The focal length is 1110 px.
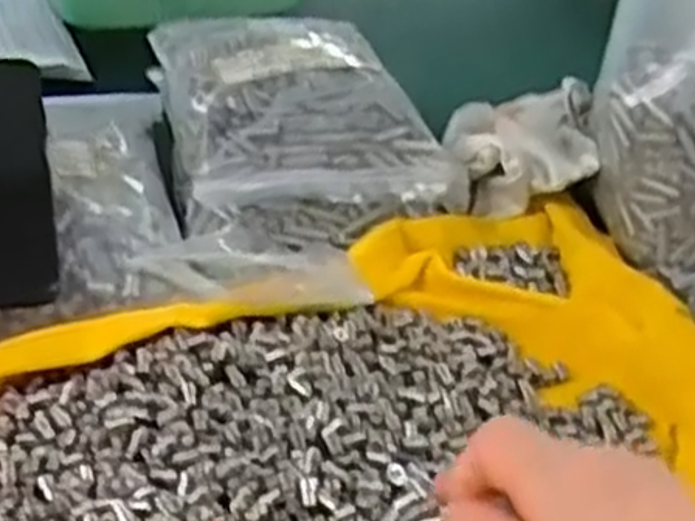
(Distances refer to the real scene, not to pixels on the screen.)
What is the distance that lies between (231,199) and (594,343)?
0.19m

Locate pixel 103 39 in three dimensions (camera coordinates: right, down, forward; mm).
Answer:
(-163, -148, 735)

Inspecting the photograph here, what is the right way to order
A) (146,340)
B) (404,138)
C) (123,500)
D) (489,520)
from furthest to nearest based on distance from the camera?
(404,138) > (146,340) > (123,500) > (489,520)

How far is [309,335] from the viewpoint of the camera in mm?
496

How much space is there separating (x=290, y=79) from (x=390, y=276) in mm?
127

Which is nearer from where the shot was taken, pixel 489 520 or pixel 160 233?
pixel 489 520

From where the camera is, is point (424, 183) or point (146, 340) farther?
point (424, 183)

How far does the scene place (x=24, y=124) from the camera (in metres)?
0.55

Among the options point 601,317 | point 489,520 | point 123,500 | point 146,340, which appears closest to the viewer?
point 489,520

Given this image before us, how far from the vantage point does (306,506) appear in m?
0.41

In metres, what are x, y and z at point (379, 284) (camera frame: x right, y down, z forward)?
(0.016, 0.012, 0.555)

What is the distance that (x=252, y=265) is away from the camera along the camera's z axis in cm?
47.9

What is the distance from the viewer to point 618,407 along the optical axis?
1.648 ft

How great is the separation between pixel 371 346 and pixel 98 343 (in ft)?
0.40

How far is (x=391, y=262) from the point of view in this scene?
560 mm

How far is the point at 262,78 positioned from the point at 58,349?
208 mm

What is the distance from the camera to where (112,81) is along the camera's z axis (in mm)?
700

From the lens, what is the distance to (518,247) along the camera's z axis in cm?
58.1

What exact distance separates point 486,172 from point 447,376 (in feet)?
0.46

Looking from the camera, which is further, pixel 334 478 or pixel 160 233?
pixel 160 233

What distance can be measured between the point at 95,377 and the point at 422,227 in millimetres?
194

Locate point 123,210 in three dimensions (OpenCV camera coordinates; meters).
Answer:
(-0.109, -0.025, 0.536)

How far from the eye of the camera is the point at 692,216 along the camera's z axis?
0.56 m
